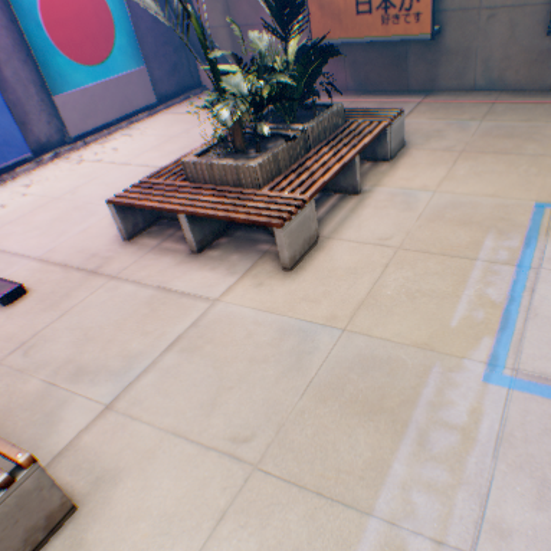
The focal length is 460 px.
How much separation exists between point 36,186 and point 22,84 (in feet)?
7.07

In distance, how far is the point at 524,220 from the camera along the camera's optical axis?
5.17m

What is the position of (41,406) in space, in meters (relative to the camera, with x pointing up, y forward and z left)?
(-1.14, 4.16, 1.98)

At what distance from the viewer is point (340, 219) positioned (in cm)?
600

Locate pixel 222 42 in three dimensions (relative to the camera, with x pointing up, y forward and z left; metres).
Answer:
(5.97, 12.45, 1.29)

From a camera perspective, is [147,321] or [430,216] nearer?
[147,321]

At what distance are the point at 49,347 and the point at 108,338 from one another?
0.59m

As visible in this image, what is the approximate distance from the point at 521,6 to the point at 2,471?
34.4 ft

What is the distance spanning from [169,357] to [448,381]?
250 centimetres

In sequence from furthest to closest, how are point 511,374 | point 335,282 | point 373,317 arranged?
1. point 335,282
2. point 373,317
3. point 511,374

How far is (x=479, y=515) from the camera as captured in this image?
8.48ft

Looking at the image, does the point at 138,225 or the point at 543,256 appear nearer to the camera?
the point at 543,256

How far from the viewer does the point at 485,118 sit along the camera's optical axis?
8.22m

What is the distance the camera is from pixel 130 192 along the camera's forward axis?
6.34 meters

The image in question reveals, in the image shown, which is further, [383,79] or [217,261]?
[383,79]

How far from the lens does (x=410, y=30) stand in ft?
29.5

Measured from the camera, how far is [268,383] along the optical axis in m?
3.84

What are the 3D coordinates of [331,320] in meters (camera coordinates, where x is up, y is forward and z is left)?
(-0.44, 4.36, -0.55)

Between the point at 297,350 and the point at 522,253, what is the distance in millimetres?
2652

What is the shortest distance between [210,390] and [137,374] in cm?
77

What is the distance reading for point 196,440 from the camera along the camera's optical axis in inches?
138

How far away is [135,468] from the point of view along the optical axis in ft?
11.2

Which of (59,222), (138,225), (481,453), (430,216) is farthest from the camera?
(59,222)
